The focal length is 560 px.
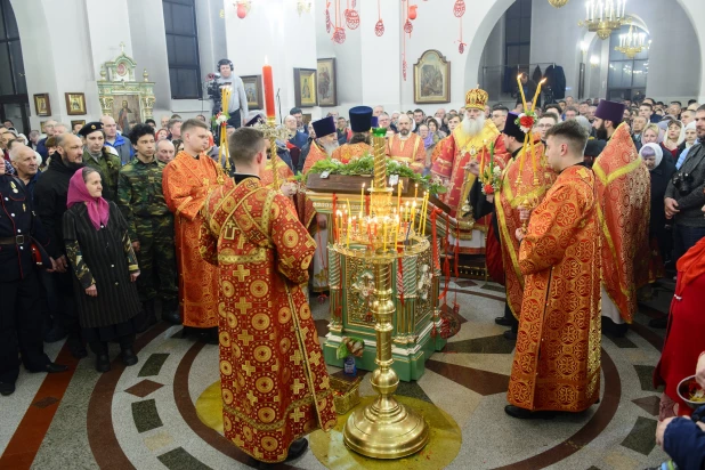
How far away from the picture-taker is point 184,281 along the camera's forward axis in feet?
15.7

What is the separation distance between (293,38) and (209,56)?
407 cm

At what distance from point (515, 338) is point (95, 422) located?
3191 mm

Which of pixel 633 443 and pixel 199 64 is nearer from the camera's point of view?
pixel 633 443

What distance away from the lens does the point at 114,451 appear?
3.26 m

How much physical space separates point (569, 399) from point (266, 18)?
10685 mm

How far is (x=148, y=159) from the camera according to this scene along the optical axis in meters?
5.05

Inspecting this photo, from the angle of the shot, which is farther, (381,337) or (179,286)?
(179,286)

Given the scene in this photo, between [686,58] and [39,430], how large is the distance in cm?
1867

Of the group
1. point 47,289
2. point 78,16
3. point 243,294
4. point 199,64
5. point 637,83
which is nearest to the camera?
point 243,294

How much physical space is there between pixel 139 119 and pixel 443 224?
1023 cm

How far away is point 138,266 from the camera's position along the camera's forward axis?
476 centimetres

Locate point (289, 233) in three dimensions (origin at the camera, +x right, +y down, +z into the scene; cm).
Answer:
(-30, -1, 267)

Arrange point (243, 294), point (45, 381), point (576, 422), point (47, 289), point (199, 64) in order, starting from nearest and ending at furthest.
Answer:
point (243, 294) → point (576, 422) → point (45, 381) → point (47, 289) → point (199, 64)

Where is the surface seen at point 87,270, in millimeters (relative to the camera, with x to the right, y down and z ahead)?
(-1903, 258, 4000)

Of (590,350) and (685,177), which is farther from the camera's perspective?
(685,177)

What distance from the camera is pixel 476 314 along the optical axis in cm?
524

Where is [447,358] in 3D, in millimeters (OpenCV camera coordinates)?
(740, 961, 4328)

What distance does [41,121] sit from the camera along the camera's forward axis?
11477 mm

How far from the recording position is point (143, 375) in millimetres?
4230

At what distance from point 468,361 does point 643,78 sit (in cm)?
2280

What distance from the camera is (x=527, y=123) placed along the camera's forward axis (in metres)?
3.38

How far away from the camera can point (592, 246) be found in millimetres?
3084
